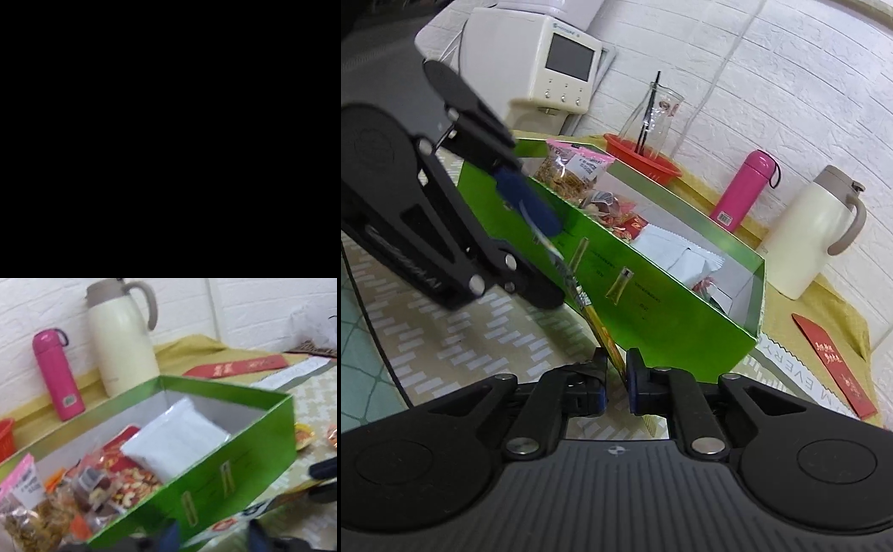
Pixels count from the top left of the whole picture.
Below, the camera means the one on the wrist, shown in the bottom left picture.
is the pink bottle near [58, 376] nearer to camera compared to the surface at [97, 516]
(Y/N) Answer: N
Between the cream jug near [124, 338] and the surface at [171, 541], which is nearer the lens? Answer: the surface at [171, 541]
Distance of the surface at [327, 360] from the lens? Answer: ~48.0 cm
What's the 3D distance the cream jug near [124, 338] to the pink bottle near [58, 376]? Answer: ~15.6 cm
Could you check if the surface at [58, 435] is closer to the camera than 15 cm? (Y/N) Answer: N
